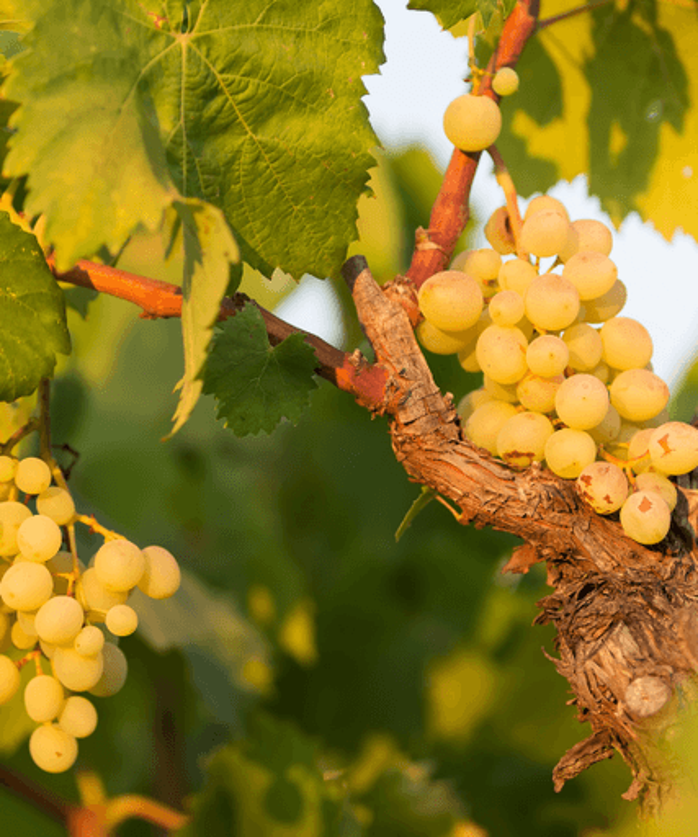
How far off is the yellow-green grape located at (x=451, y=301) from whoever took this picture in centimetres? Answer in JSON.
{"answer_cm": 34.1}
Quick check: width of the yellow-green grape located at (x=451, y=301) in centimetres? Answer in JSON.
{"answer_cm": 1.7}
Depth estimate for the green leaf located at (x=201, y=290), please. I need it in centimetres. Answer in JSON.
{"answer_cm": 28.4}
